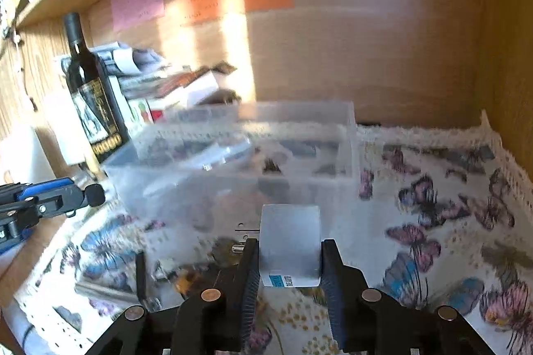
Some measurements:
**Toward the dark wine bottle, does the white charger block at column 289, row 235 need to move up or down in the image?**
Up.

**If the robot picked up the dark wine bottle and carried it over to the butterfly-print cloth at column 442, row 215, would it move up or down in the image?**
Down.

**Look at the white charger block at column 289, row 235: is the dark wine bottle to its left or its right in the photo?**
Left.

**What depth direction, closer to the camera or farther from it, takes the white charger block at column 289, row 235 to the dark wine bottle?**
Farther.

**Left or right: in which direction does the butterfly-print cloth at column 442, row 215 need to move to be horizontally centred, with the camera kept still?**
Left.

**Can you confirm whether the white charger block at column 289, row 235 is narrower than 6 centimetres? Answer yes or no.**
Yes.

